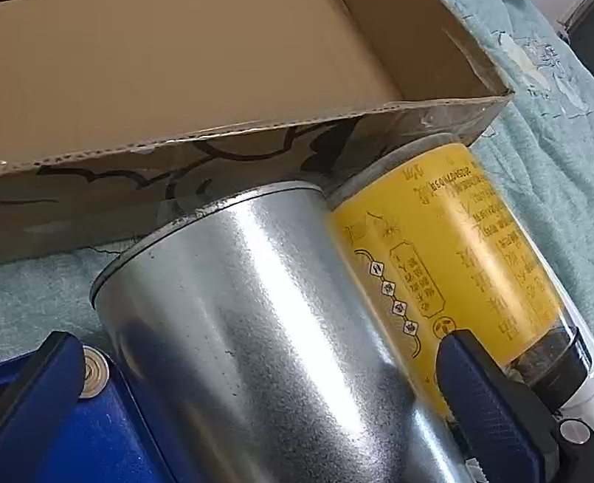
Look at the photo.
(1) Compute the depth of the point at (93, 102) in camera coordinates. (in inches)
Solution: 8.1 in
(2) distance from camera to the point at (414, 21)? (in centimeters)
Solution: 25.5 cm
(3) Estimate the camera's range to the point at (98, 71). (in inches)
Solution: 8.4 in
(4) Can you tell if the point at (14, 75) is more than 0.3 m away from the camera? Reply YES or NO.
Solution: NO
